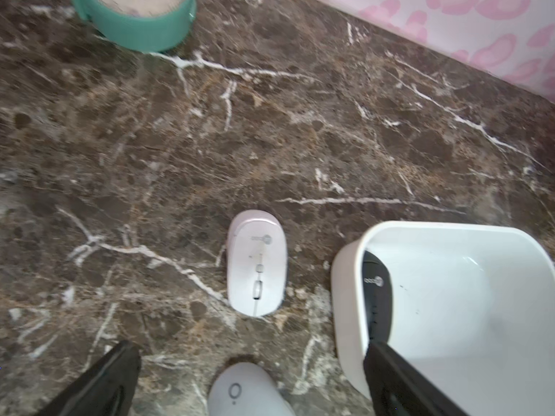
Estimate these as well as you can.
Question: Under 220 millimeters from my fingertips to the white oval mouse?
Answer: Yes

